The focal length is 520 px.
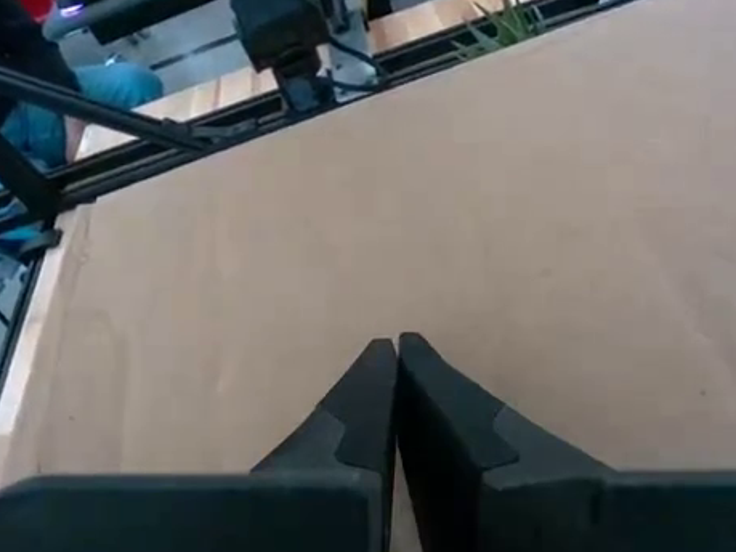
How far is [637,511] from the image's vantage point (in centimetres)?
3.5

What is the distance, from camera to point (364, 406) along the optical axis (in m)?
0.07

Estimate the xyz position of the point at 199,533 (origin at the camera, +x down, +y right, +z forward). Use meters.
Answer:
(0.017, -0.011, 0.034)

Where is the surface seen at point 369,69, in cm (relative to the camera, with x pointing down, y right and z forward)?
(-21.8, 0.1, 54.8)

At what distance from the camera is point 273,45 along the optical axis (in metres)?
0.46

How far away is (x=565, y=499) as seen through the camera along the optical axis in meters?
0.04

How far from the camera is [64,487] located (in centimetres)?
3.3

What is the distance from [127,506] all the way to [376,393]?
4.7cm

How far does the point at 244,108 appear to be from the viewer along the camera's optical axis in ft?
1.85

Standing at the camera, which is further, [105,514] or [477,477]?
[477,477]

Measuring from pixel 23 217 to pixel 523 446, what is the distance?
0.67m

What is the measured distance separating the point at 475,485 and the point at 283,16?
0.46m

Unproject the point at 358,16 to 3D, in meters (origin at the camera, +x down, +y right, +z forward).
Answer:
(-0.282, -0.011, 0.563)

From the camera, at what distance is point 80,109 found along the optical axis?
469 millimetres

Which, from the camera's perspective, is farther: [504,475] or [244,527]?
[504,475]

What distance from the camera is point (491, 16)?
55.1 centimetres

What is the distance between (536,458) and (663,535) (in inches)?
1.02

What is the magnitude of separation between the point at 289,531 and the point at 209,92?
67.1cm

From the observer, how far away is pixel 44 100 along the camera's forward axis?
18.15 inches
